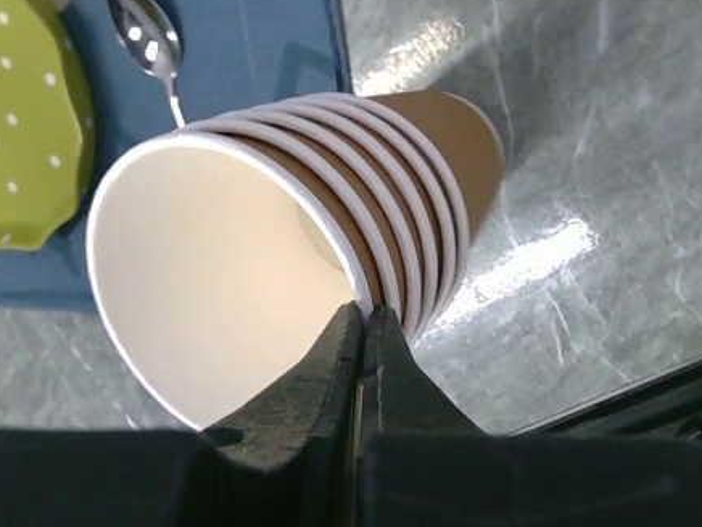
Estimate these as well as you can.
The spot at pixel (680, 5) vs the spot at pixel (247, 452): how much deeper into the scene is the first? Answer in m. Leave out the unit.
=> 0.160
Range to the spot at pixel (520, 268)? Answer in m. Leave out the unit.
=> 0.301
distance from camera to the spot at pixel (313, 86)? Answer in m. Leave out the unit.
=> 0.306
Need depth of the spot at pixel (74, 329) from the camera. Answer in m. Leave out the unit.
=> 0.467
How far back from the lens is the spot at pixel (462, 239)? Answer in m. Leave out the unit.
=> 0.191
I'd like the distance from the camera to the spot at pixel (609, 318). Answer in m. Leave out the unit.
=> 0.291
